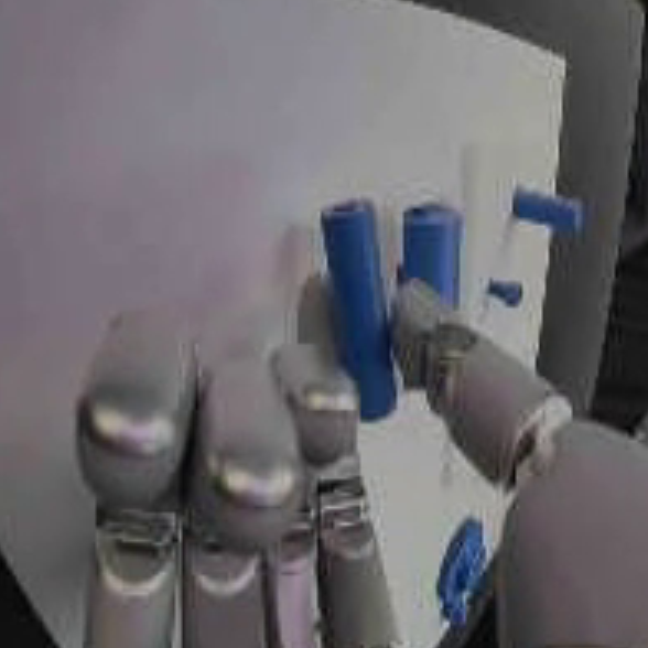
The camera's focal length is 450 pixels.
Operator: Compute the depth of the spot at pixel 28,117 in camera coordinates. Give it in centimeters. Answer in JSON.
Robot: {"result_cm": 9.2}
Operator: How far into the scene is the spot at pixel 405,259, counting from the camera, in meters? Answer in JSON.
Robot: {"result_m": 0.171}
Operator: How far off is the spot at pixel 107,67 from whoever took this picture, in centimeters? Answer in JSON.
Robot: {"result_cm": 10.3}
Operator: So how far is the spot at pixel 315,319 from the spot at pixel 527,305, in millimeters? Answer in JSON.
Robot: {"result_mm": 228}
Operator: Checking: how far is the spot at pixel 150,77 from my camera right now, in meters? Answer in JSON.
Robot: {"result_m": 0.112}
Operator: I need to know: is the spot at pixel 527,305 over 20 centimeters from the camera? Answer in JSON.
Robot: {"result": true}
